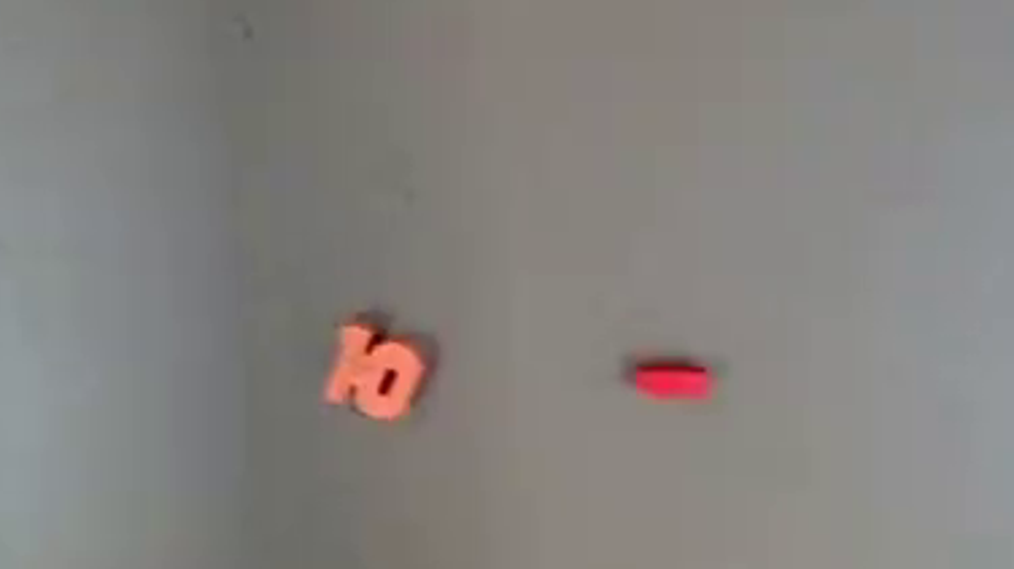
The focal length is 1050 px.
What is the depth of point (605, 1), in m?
0.438
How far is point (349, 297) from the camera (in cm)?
47.2
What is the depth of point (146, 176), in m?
0.468
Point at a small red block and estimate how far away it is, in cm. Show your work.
Pixel: (675, 381)
Edge pixels: (632, 381), (713, 381)
Apparent size = 713 - 632 = 81 px
True size: about 3.5 cm
Depth = focal length * true size / apparent size = 1050 * 3.5 / 81 = 45.4 cm
